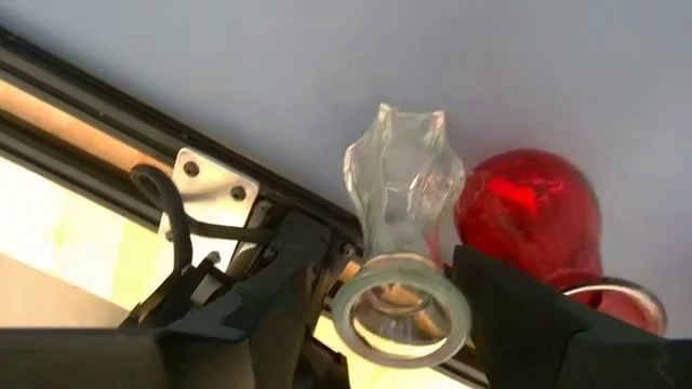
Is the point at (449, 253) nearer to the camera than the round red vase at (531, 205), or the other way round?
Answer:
The round red vase at (531, 205).
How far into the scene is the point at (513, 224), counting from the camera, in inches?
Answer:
6.2 inches.
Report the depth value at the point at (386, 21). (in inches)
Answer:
6.7 inches.
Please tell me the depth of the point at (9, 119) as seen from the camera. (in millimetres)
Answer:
218 millimetres.
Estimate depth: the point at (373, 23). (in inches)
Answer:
6.7 inches.
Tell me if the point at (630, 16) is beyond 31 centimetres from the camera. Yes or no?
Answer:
No.
